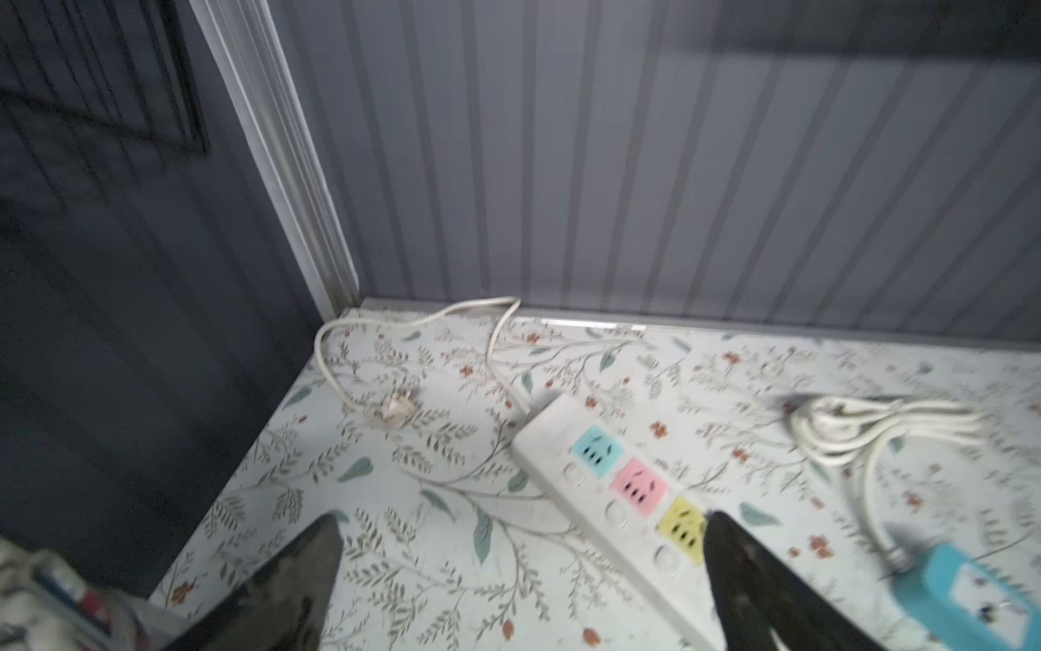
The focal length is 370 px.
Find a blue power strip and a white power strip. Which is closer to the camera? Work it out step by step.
Blue power strip: pixel (938, 598), depth ≈ 24.1 cm
White power strip: pixel (637, 516), depth ≈ 28.2 cm
Depths: 24.1 < 28.2
Closer: blue power strip
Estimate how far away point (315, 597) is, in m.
0.085
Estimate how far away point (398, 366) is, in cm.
42.6
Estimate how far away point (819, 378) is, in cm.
41.6
